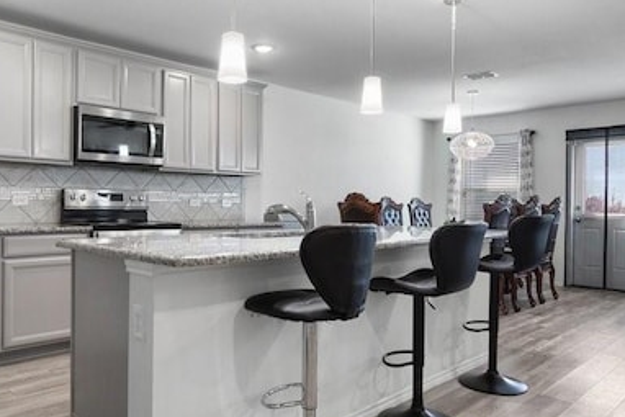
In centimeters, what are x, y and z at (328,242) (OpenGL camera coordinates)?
(5, -12, -180)

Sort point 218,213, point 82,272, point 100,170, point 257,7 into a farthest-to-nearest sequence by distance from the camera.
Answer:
1. point 218,213
2. point 100,170
3. point 257,7
4. point 82,272

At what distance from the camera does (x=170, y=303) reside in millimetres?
1848

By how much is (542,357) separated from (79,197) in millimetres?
3806

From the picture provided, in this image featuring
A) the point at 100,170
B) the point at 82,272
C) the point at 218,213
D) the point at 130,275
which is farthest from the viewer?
the point at 218,213

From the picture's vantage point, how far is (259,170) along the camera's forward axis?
5605 millimetres

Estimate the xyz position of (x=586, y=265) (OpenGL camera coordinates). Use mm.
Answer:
(3644, -767, -7419)

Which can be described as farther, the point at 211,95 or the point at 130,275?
the point at 211,95

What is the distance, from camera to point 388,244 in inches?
103

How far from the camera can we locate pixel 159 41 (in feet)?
14.5

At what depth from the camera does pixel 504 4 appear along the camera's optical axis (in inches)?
146

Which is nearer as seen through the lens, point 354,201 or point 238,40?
point 238,40

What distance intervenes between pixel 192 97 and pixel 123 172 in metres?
0.94

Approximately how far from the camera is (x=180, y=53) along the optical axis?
478 centimetres

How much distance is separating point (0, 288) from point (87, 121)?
56.1 inches

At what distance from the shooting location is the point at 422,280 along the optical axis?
2.78m

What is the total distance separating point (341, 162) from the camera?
23.5 ft

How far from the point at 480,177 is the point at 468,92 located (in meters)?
2.18

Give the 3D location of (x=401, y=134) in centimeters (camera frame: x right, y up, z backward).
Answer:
(134, 112, -823)

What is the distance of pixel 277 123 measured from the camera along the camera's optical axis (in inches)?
247

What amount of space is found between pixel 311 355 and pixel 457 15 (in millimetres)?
2908

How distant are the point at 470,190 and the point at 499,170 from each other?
0.54 m

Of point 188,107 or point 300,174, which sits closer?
point 188,107
